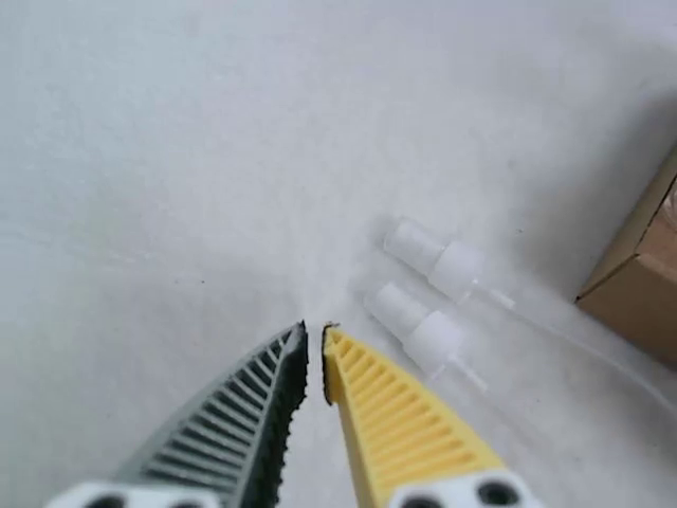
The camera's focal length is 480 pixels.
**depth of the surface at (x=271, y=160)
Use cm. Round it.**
Roughly 22 cm from the viewpoint.

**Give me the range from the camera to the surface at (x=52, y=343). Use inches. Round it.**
Depth: 7 in.

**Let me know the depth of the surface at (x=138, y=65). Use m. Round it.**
0.24 m.

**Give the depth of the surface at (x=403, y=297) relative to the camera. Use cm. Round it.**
Estimated at 19 cm.

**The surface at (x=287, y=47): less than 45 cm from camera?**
Yes

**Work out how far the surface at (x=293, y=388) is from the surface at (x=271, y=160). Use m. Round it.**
That's roughly 0.12 m.

